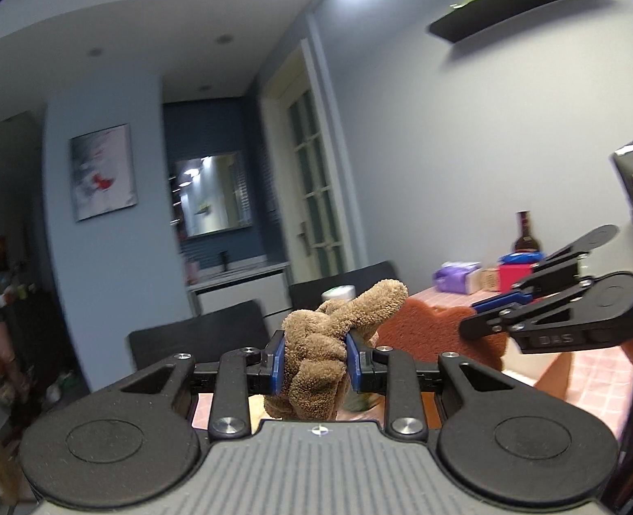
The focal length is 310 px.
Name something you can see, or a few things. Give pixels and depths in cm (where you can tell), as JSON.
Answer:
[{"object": "desk", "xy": [595, 383]}, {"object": "rust-brown sponge", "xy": [432, 326], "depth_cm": 22.3}, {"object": "bunched tan plush cloth", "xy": [326, 346], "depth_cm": 13.7}]

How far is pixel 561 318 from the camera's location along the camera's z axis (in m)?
0.129

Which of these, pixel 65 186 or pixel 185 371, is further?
pixel 65 186

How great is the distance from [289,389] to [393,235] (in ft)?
4.141

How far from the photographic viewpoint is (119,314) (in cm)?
168.7

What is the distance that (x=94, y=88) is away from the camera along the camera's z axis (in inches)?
59.43

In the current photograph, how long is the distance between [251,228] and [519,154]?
2.358 metres

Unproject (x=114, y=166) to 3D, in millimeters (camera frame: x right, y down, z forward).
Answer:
(-1346, -612, 1648)

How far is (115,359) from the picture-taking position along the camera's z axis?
5.441ft

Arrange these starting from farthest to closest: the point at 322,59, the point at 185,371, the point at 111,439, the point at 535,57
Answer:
the point at 322,59 → the point at 535,57 → the point at 185,371 → the point at 111,439

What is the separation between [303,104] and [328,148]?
2.018 feet

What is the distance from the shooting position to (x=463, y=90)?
825 mm

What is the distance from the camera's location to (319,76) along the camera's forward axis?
1480mm

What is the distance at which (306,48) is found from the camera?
148.9cm

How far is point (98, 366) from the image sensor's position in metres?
1.594

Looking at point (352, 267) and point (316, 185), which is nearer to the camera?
point (352, 267)

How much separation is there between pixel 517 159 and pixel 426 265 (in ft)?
1.922

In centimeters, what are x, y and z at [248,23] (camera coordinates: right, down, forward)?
(-43.1, -147.0, 147.5)
